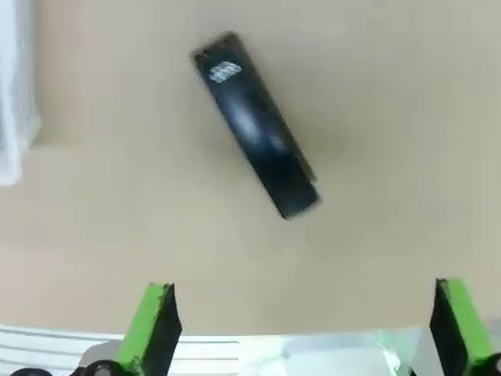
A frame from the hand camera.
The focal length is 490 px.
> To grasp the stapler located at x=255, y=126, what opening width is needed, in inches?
1.2 in.
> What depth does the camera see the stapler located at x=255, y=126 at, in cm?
27.4 cm.
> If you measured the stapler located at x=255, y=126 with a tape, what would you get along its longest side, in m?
0.114 m.
